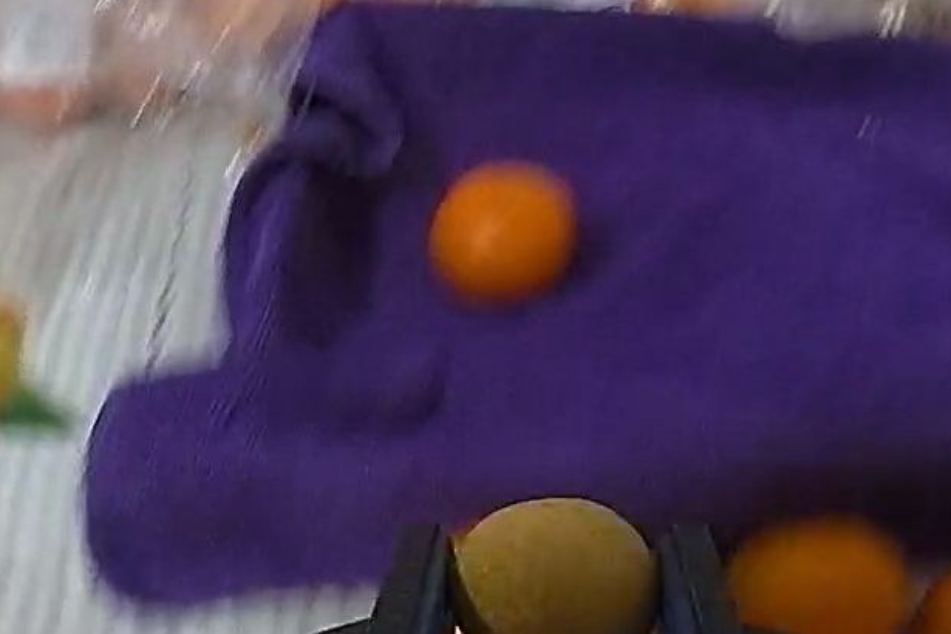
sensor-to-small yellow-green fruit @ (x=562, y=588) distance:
11 cm.
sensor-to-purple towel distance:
28 cm.
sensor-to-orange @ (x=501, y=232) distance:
26 cm.
